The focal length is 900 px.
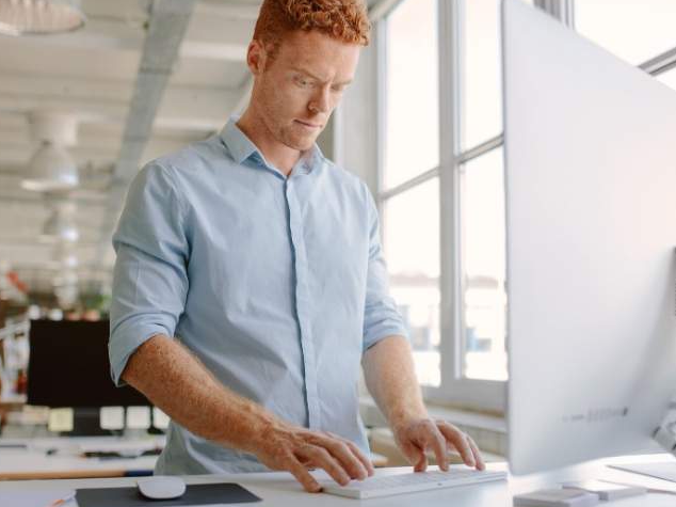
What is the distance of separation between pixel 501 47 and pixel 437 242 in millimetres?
3672

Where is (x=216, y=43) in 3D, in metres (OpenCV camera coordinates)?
(-0.89, -1.55, 6.66)

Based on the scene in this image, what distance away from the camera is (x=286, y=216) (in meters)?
1.65

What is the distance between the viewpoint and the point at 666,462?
4.88 feet

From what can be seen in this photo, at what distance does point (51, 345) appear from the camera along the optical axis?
3705mm

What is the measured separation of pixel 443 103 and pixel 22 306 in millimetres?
32222

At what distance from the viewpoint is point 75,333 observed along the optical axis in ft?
12.2

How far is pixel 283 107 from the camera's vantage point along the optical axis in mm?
1612

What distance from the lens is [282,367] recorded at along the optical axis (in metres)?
1.57

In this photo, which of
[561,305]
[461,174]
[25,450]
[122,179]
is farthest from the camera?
[122,179]

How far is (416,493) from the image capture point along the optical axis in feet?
3.98

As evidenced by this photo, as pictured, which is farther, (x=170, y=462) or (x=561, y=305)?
(x=170, y=462)

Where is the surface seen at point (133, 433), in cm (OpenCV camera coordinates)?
(-89, 78, 390)

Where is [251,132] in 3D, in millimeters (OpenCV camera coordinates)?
(-165, -229, 1712)

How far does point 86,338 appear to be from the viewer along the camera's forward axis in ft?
12.2

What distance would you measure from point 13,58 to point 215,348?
7.08 m

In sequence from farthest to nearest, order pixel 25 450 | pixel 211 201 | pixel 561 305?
pixel 25 450 > pixel 211 201 > pixel 561 305

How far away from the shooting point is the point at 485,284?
13.3 feet

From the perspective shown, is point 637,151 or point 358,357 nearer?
point 637,151

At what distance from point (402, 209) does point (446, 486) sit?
12.9ft

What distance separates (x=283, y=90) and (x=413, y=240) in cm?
340

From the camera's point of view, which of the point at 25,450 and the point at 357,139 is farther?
the point at 357,139

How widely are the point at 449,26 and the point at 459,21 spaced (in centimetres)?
5
